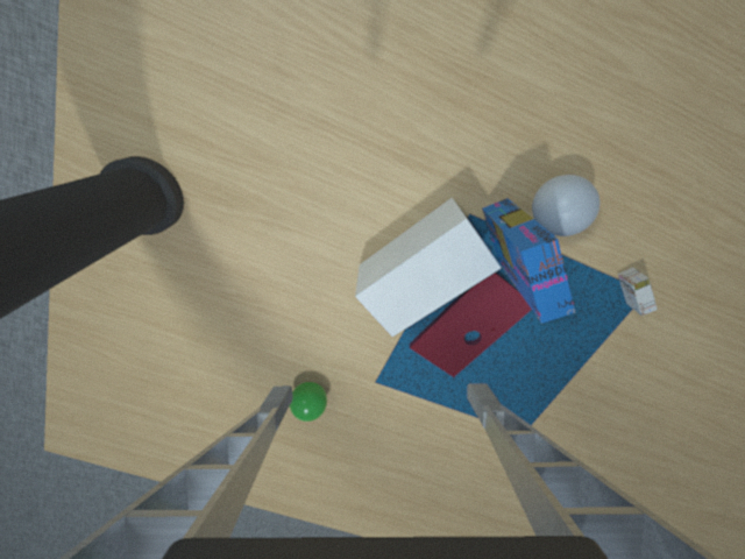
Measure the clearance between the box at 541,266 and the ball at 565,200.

1.6 cm

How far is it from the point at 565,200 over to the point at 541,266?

10.2 cm

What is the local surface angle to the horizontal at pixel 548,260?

0 deg

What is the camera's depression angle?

64 deg

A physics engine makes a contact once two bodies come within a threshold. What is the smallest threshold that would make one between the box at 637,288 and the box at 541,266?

12.7 cm

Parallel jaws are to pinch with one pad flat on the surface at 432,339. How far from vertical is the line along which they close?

0 deg

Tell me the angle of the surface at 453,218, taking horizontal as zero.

90 deg

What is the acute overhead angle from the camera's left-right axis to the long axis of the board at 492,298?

52 deg

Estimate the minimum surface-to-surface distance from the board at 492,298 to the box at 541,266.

1.1 cm

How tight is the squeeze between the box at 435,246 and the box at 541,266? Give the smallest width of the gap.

1.2 cm

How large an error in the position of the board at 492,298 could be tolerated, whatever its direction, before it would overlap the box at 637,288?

10.9 cm

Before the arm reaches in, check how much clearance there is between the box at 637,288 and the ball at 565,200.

10.8 cm

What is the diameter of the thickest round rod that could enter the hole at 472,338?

2.5 cm

